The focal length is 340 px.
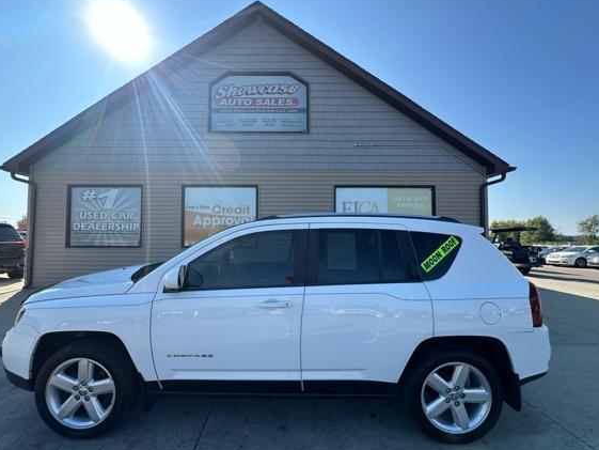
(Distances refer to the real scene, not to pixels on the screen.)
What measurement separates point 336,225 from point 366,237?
0.89ft

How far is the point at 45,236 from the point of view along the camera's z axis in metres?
8.10

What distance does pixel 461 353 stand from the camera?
8.88 ft

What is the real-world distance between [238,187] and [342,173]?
8.42ft

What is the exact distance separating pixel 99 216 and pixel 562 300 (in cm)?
1187

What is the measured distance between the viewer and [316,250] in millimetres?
2835

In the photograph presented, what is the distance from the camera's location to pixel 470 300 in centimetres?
273

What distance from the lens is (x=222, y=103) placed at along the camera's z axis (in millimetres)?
8557

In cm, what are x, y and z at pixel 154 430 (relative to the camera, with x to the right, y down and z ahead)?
(-119, 167, 271)

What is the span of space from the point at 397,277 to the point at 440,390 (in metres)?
0.93

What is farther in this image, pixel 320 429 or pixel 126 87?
pixel 126 87

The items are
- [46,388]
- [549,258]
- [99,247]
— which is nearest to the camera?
[46,388]

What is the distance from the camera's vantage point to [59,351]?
262 centimetres

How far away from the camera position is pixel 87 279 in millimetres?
3172

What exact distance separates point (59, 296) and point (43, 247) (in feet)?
22.6

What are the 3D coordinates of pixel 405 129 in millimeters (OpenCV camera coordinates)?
(2621, -2371, 8696)

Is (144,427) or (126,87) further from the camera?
(126,87)

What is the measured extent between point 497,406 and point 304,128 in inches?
282

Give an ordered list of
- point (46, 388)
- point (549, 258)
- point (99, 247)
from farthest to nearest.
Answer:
1. point (549, 258)
2. point (99, 247)
3. point (46, 388)

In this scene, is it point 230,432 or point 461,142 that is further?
point 461,142

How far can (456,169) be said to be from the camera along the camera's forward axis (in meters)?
8.68

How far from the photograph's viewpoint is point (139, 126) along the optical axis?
27.4 ft

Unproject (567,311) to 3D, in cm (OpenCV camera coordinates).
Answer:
(583, 189, 767)
